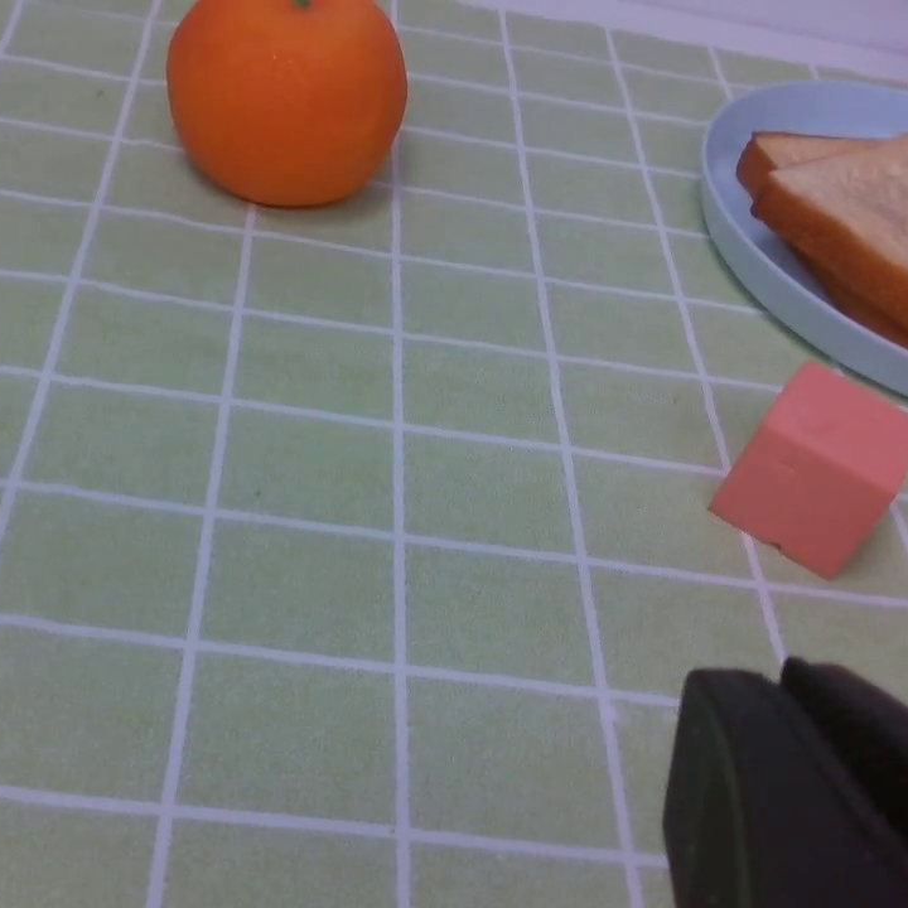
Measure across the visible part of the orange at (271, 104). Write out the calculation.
Real size ≈ 7.3 cm
Endpoints: (169, 104), (406, 104)
Size in pixels = 406 − 169 = 237 px
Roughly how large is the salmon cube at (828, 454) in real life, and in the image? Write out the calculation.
Real size ≈ 4.8 cm
Endpoints: (775, 547), (867, 388)
Size in pixels = √((867 − 775)² + (547 − 388)²) = 184 px
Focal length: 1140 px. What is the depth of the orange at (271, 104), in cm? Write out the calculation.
Depth = focal length × real size ÷ size in pixels = 1140 × 7.3 ÷ 237 = 35.1 cm
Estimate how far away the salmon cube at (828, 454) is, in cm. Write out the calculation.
Depth = focal length × real size ÷ size in pixels = 1140 × 4.8 ÷ 184 = 29.7 cm
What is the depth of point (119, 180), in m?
0.365
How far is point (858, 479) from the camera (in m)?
0.279
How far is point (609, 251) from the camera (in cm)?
38.6
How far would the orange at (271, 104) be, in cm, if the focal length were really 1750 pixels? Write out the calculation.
Depth = focal length × real size ÷ size in pixels = 1750 × 7.3 ÷ 237 = 53.9 cm
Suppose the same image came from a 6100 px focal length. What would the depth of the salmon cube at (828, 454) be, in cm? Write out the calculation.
Depth = focal length × real size ÷ size in pixels = 6100 × 4.8 ÷ 184 = 159.1 cm
